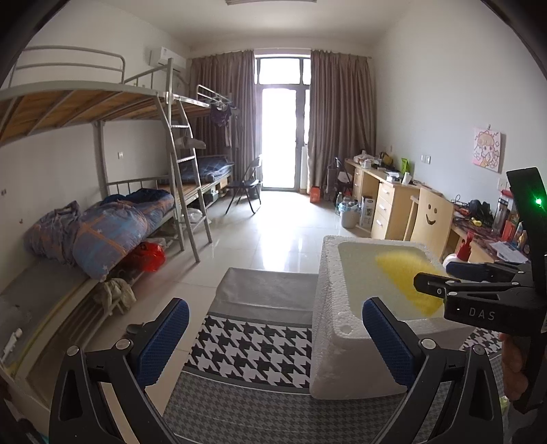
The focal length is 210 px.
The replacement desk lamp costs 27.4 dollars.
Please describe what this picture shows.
The picture shows a dormitory-style room with bunk beds on the left, desks on the right, and black gripper parts in the foreground near a white bin and a patterned cloth.

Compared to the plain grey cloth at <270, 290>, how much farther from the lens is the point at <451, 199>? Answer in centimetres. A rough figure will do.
90

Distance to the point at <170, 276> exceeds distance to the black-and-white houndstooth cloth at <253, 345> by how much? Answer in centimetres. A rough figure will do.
122

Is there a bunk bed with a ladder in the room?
Yes, a bunk bed with a metal ladder stands on the left side of the room.

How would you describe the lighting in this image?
Bright daylight from the far glass door

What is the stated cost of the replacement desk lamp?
27.4 dollars

